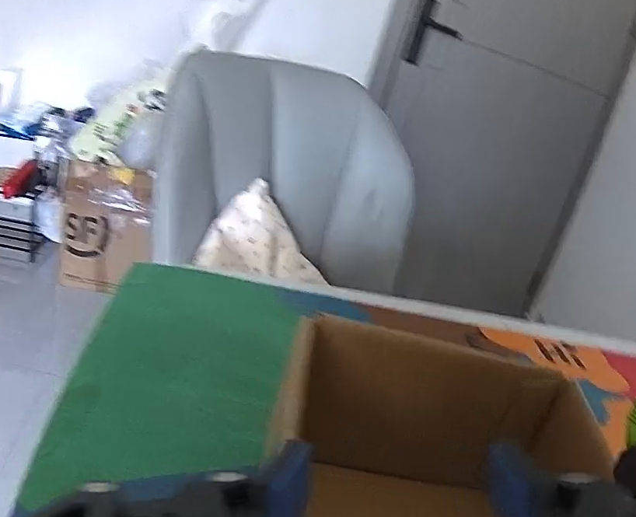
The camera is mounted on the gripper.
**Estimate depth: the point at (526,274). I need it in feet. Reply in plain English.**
In camera coordinates, the point at (526,274) has a depth of 7.1 ft.

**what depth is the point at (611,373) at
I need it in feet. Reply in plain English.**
Relative to the camera, the point at (611,373) sits at a depth of 1.8 ft.

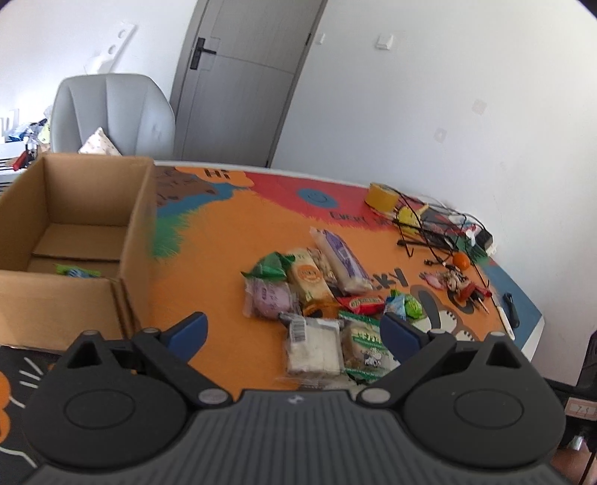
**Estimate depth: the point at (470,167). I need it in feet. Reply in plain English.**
In camera coordinates, the point at (470,167) has a depth of 2.6 ft.

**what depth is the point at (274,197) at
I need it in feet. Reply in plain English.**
Relative to the camera, the point at (274,197) sits at a depth of 1.8 ft.

